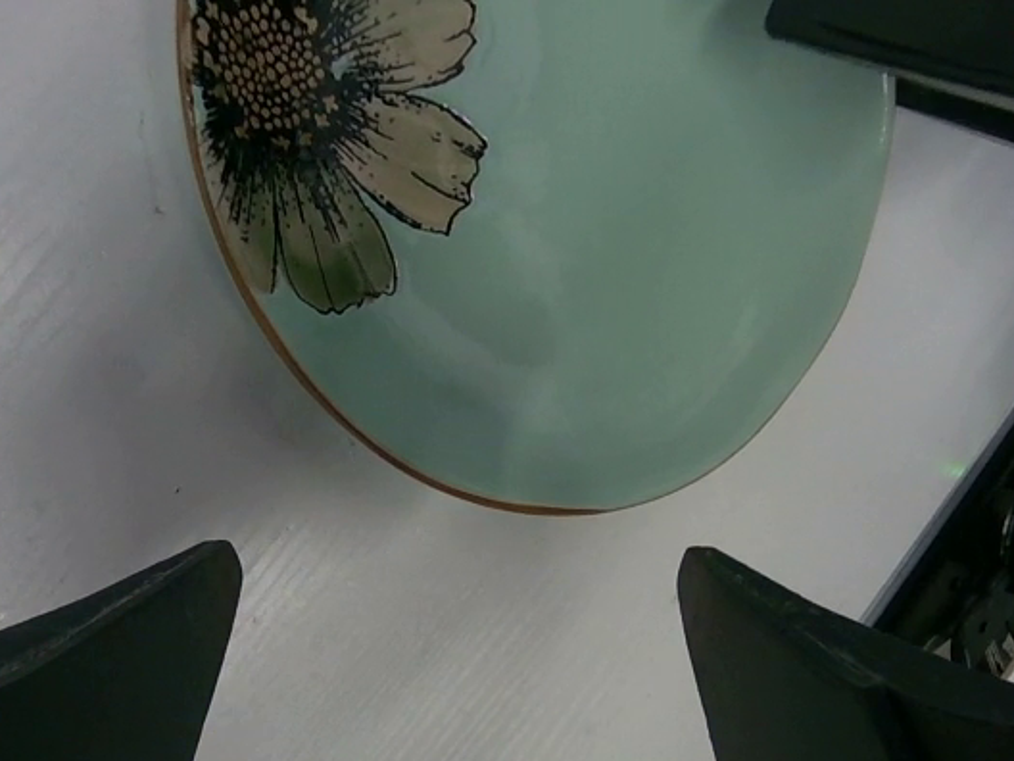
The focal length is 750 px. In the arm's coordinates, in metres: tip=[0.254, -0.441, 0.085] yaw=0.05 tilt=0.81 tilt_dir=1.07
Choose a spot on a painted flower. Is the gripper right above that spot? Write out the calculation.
Painted flower: pixel (315, 116)
Where the gripper would land: (367, 500)
Error right in the image ~ -0.013 m
Error up in the image ~ 0.089 m
Image right, in the arm's axes = (cos(yaw), sin(yaw)) = (cos(0.05), sin(0.05)) = (0.999, 0.050)
Image up, in the arm's axes = (-sin(yaw), cos(yaw)) = (-0.050, 0.999)
Move = error right * image right + error up * image up = -0.013 * (0.999, 0.050) + 0.089 * (-0.050, 0.999) = (-0.017, 0.088) m
Target = tip + move = (0.254, -0.441) + (-0.017, 0.088) = (0.237, -0.353) m
Distance to move = sqrt((-0.017)**2 + 0.088**2) = 0.090 m
Lined up (within 0.02 m)? 0.090 >= 0.02, so no
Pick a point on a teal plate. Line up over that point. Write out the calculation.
Teal plate: pixel (594, 327)
Where the gripper would land: (367, 500)
Error right in the image ~ 0.061 m
Error up in the image ~ 0.044 m
Image right, in the arm's axes = (cos(yaw), sin(yaw)) = (cos(0.05), sin(0.05)) = (0.999, 0.050)
Image up, in the arm's axes = (-sin(yaw), cos(yaw)) = (-0.050, 0.999)
Move = error right * image right + error up * image up = 0.061 * (0.999, 0.050) + 0.044 * (-0.050, 0.999) = (0.059, 0.047) m
Target = tip + move = (0.254, -0.441) + (0.059, 0.047) = (0.313, -0.394) m
Distance to move = sqrt(0.059**2 + 0.047**2) = 0.075 m
Lined up already (within 0.02 m)? 0.075 >= 0.02, so no
